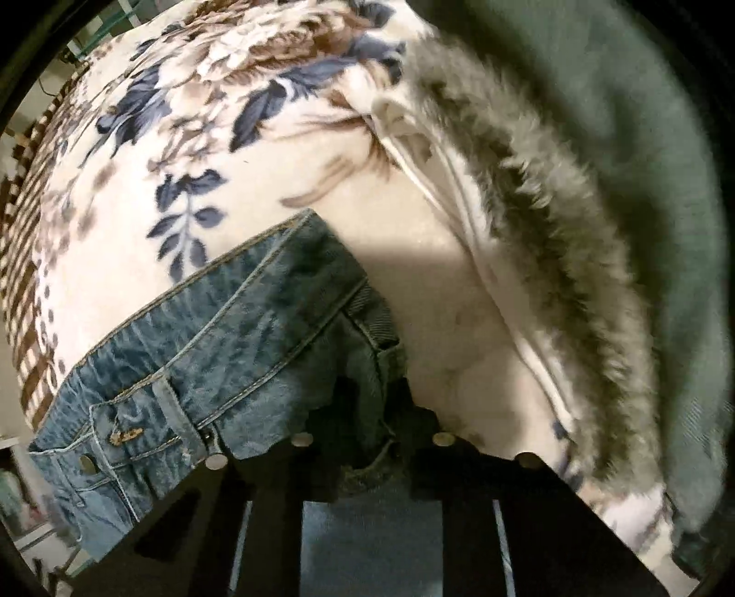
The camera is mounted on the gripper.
1. Locate the pants and estimate the distance from the camera (m).
(239, 348), 0.132 m
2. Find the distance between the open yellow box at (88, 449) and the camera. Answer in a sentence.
I don't see the open yellow box anywhere in the frame.
3. Point to the flowered blanket, then give the depth in m.
(193, 152), 0.148 m
4. From this vantage point, how far off is the point at (212, 145)? Answer in a sentence.
In this image, the depth of the point at (212, 145) is roughly 0.150 m.
5. How far is the point at (425, 280) to the point at (324, 174)? Answer in a sentence.
From the point at (425, 280) to the point at (324, 174) it is 0.088 m.
